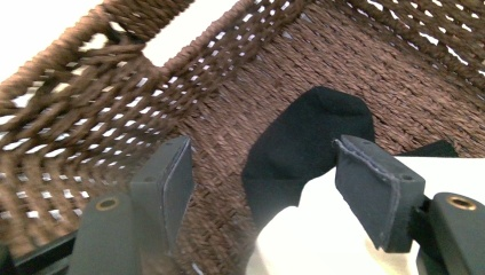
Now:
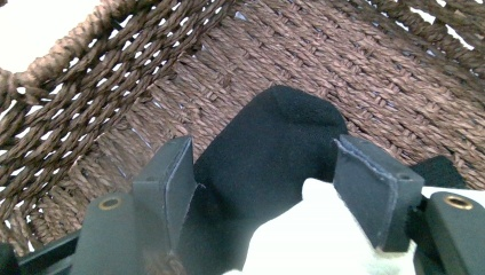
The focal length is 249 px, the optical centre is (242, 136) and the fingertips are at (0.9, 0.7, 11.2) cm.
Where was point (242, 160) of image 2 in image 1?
[284, 146]
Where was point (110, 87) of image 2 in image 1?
[198, 82]
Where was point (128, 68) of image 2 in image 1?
[212, 69]
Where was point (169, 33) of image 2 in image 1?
[241, 46]
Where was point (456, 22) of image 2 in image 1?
[454, 44]
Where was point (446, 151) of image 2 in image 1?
[447, 139]
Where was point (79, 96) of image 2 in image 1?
[181, 87]
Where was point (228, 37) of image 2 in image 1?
[278, 50]
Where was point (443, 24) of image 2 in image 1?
[444, 45]
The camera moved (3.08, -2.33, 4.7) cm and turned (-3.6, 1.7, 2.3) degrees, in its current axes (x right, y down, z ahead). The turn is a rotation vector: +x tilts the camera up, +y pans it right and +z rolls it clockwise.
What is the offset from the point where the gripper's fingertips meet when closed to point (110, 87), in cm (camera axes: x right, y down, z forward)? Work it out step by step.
Same point in image 1: (198, 82)
Lens distortion: small
Without the rotation = (198, 82) rotated by (3.6, -1.7, -2.3) degrees = (187, 67)
Disparity in x = 187 − 110 = 77 px
Pixels from centre = 187 − 242 = -55 px
Depth = (focal length × move right − pixels from centre × move ahead) ÷ disparity = (249 × 3.08 − (-55) × 4.7) ÷ 77 = (766.92 − (-258.5)) ÷ 77 = 1025.42 ÷ 77 = 13.3 cm
Right of the camera = (x − centre x) × depth ÷ focal length = (110 − 242) × 13.3 ÷ 249 = -7.1 cm
Down from the camera = (y − centre y) × depth ÷ focal length = (87 − 136) × 13.3 ÷ 249 = -2.6 cm
From the fingertips = (right, down, depth) − fingertips = (-7.1, -2.6, 13.3) − (0.9, 0.7, 11.2) = (-8.0, -3.3, 2.1) cm
Between the fingers? no
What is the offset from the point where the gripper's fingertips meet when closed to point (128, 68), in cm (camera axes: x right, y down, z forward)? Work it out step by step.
Same point in image 1: (212, 69)
Lens distortion: small
Without the rotation = (212, 69) rotated by (3.6, -1.7, -2.3) degrees = (201, 53)
Disparity in x = 201 − 128 = 73 px
Pixels from centre = 201 − 242 = -41 px
Depth = (focal length × move right − pixels from centre × move ahead) ÷ disparity = (249 × 3.08 − (-41) × 4.7) ÷ 73 = (766.92 − (-192.7)) ÷ 73 = 959.62 ÷ 73 = 13.1 cm
Right of the camera = (x − centre x) × depth ÷ focal length = (128 − 242) × 13.1 ÷ 249 = -6.0 cm
Down from the camera = (y − centre y) × depth ÷ focal length = (68 − 136) × 13.1 ÷ 249 = -3.6 cm
From the fingertips = (right, down, depth) − fingertips = (-6.0, -3.6, 13.1) − (0.9, 0.7, 11.2) = (-6.9, -4.3, 1.9) cm
Between the fingers? no
